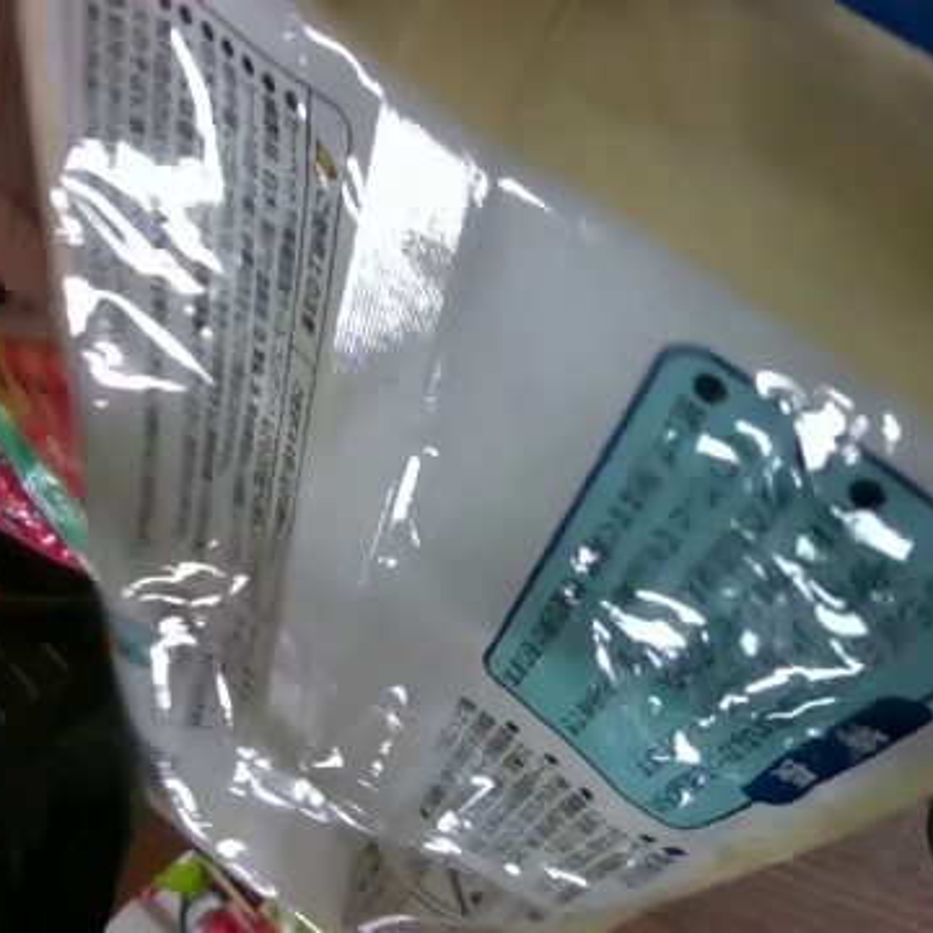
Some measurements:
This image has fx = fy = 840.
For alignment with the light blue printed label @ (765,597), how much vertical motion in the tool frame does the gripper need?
3.1 centimeters up.

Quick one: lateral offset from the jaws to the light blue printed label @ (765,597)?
2.0 centimeters to the right.

